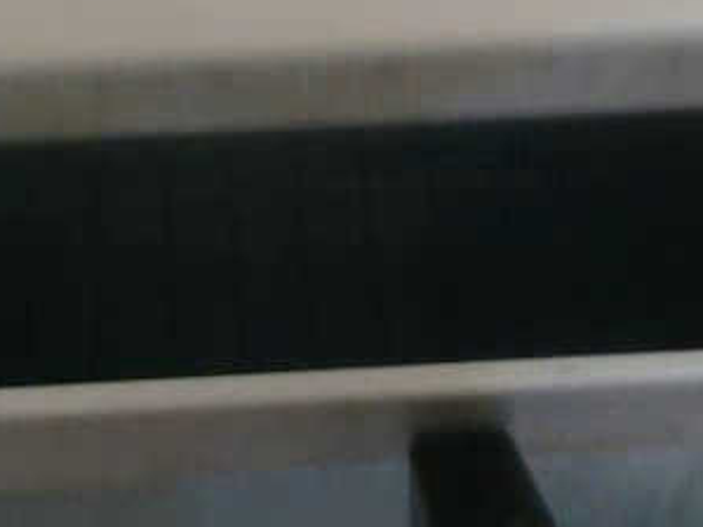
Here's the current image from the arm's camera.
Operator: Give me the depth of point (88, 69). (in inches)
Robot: roughly 7.1 inches
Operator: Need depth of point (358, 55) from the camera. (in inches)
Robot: roughly 7.3 inches
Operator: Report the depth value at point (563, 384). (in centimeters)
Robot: roughly 17.8 centimeters
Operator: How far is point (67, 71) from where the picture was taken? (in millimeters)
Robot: roughly 180 millimeters
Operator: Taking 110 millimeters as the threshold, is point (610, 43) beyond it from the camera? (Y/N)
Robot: Y
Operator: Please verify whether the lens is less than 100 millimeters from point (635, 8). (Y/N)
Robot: N
